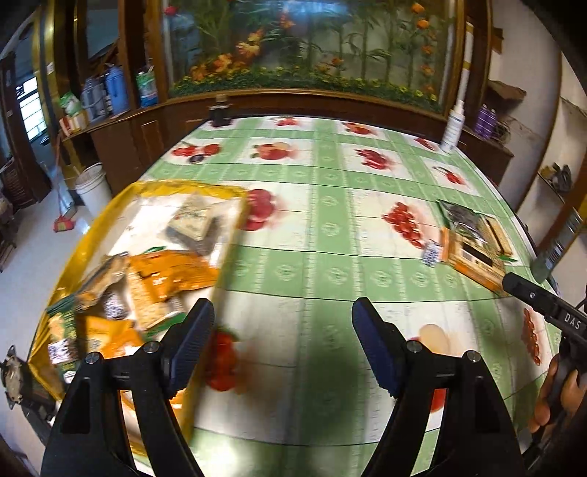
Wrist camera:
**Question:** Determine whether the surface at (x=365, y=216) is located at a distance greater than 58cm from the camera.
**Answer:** no

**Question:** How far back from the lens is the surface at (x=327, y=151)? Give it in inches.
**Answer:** 16.9

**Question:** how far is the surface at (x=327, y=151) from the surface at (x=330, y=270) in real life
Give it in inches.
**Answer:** 11.6

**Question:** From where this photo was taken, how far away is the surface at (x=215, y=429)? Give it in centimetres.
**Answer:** 12.4

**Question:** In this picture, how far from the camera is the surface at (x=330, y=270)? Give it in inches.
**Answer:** 9.1

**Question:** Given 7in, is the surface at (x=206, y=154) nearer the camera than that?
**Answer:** no

